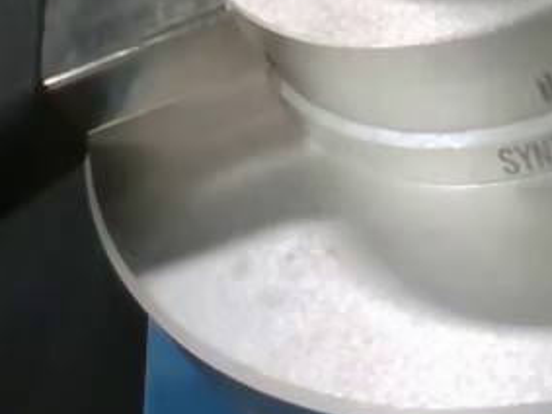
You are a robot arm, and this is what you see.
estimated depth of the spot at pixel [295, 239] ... 6.4 inches
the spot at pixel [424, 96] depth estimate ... 5.8 inches
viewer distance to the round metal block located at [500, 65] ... 5.5 inches
